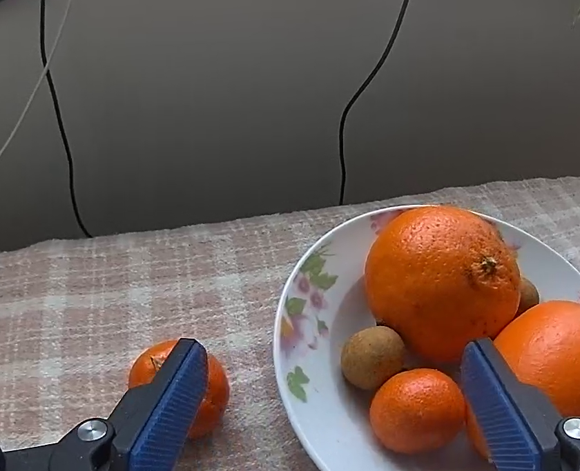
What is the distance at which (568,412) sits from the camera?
115 millimetres

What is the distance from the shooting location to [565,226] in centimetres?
28.6

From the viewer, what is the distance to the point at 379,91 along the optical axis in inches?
14.65

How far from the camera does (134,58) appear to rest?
29.1 cm

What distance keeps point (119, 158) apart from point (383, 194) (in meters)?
0.279

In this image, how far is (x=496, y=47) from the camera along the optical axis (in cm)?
36.7

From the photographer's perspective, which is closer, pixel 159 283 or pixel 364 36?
pixel 159 283

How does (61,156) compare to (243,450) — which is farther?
(61,156)

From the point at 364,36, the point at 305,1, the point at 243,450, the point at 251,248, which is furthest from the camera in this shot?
the point at 364,36

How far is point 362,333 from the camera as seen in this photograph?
0.561 ft

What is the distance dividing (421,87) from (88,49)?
301mm

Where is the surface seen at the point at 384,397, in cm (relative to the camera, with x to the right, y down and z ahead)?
(3.5, 6.2, 15.1)

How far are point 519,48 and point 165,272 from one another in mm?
408

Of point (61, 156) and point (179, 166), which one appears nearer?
point (61, 156)

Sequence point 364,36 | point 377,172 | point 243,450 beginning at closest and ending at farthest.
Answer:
point 243,450
point 364,36
point 377,172

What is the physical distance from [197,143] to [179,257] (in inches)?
5.89

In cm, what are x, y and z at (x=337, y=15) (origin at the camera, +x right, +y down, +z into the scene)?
(3.5, -18.0, 31.3)

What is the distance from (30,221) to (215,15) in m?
0.252

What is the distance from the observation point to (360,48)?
1.106ft

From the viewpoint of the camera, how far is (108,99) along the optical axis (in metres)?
0.304

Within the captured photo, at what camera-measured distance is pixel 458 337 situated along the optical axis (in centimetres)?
16.0

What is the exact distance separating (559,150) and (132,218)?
55.0cm

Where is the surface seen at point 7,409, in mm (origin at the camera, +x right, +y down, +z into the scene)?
(-137, 82, 158)
